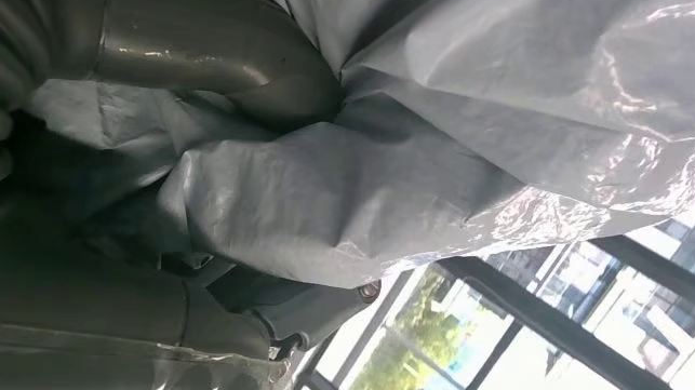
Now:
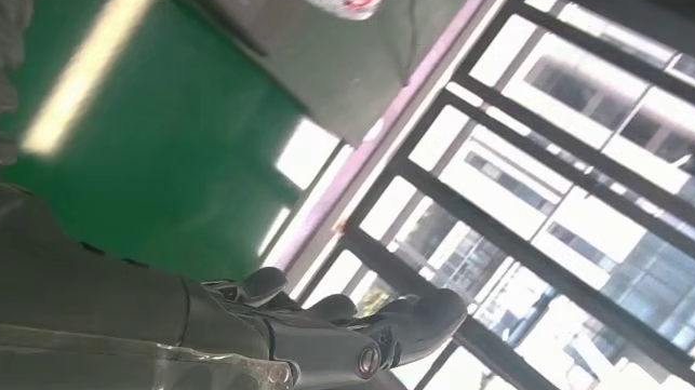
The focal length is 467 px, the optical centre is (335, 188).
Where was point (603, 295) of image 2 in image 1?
[675, 264]
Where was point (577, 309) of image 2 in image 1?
[647, 280]
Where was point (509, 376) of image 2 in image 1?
[577, 353]
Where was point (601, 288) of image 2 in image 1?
[672, 257]
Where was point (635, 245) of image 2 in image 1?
out of view
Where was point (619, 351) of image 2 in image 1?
out of view
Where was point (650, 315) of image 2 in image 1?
out of view
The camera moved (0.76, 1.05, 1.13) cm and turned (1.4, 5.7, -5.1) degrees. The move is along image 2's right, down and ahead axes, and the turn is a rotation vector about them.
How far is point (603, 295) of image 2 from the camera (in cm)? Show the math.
In image 1: (675, 264)
Lens distortion: small
With the camera's turn undone = (675, 264) rotated by (-1.4, -5.7, 5.1) degrees = (602, 297)
Disparity in y = 297 - 295 = 2 px, too small to triangulate
Depth by eye ≈ 231.1 cm
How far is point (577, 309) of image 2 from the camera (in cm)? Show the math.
In image 1: (647, 280)
Lens distortion: small
With the camera's turn undone = (647, 280) rotated by (-1.4, -5.7, 5.1) degrees = (576, 310)
Disparity in x = 576 - 577 = -1 px, too small to triangulate
Depth by eye ≈ 231.5 cm
